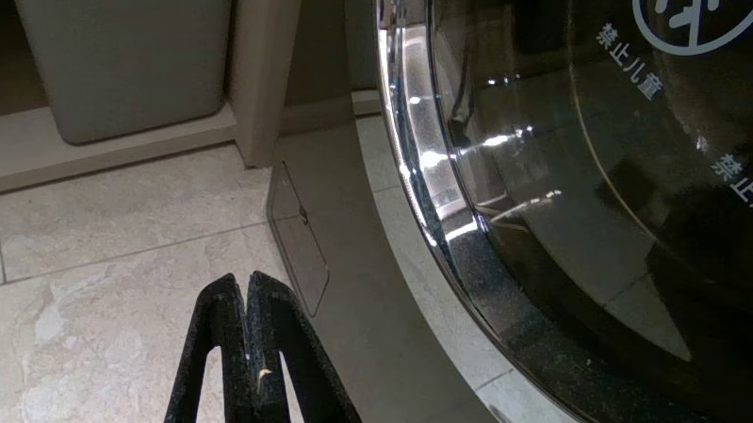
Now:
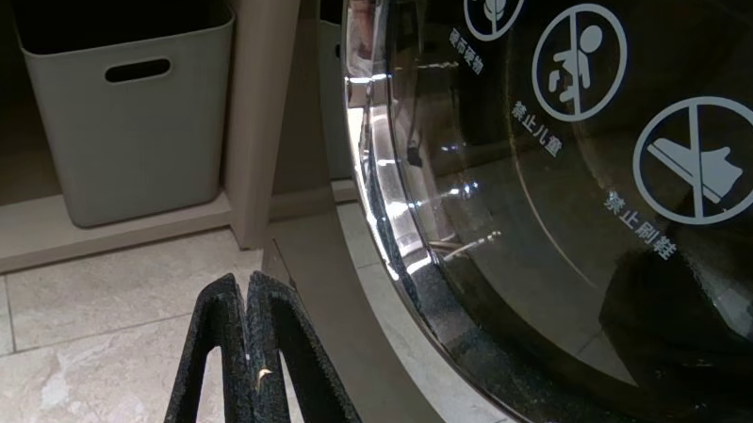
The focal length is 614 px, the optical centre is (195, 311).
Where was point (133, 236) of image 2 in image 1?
[129, 154]
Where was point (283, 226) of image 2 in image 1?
[294, 142]
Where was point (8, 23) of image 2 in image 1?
out of view
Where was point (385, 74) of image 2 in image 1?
out of view
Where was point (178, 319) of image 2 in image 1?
[179, 247]
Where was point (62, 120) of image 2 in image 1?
[44, 23]
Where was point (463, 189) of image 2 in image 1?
[514, 135]
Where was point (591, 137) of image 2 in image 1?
[707, 77]
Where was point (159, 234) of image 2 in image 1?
[158, 151]
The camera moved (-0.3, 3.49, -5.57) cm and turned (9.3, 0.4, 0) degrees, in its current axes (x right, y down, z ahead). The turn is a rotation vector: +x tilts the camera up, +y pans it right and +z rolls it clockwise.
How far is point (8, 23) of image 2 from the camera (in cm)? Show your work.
Same point in image 1: out of view, so can't triangulate
Depth ≈ 98.6 cm
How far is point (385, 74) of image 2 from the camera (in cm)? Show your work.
Same point in image 1: out of view, so can't triangulate
Depth ≈ 37.3 cm
